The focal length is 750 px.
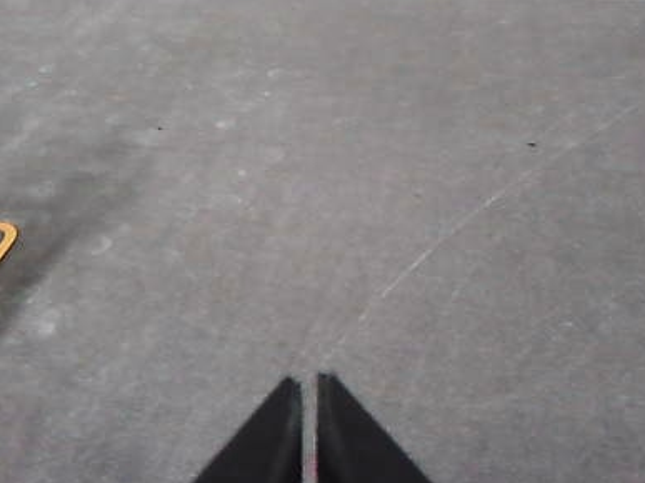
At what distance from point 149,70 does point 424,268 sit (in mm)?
293

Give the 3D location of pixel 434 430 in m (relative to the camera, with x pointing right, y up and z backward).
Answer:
(0.039, -0.067, -0.269)

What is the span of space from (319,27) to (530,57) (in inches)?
6.70

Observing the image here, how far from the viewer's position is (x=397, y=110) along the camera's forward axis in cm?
48.1

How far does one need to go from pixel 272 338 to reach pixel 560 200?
0.583 feet

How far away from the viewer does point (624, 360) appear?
0.298m

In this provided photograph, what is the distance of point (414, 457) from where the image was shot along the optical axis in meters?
0.260

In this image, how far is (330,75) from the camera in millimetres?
529

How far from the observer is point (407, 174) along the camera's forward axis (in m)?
0.417

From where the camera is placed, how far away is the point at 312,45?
1.898 ft

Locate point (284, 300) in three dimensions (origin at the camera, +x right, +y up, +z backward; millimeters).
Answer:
(-17, -26, -327)

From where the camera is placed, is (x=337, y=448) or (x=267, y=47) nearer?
(x=337, y=448)

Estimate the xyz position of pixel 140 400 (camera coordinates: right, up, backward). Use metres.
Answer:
(-0.068, -0.059, -0.281)

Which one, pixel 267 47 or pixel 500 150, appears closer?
pixel 500 150

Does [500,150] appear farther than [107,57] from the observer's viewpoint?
No

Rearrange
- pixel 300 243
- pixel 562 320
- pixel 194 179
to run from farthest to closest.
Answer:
1. pixel 194 179
2. pixel 300 243
3. pixel 562 320

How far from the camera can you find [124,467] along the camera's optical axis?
256mm

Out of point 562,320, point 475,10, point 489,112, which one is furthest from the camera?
point 475,10

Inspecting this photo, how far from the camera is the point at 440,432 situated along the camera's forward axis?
26.9 centimetres

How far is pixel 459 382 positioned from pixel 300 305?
0.250 ft

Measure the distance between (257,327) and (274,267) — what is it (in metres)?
0.042

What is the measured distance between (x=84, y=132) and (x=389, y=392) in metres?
0.275

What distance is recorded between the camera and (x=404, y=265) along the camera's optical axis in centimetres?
34.7
